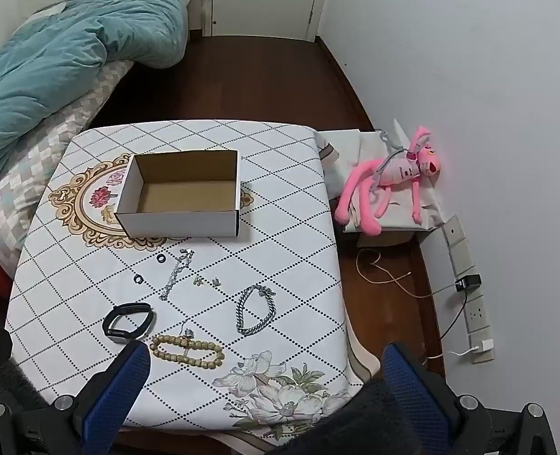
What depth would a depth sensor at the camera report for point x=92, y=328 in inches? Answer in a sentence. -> Point x=92, y=328 is at a depth of 12.5 inches.
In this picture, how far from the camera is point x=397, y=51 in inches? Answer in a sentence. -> Along the camera's viewing axis, point x=397, y=51 is 37.8 inches out.
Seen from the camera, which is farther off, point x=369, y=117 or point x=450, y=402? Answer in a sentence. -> Of point x=369, y=117 and point x=450, y=402, the one farther from the camera is point x=369, y=117.
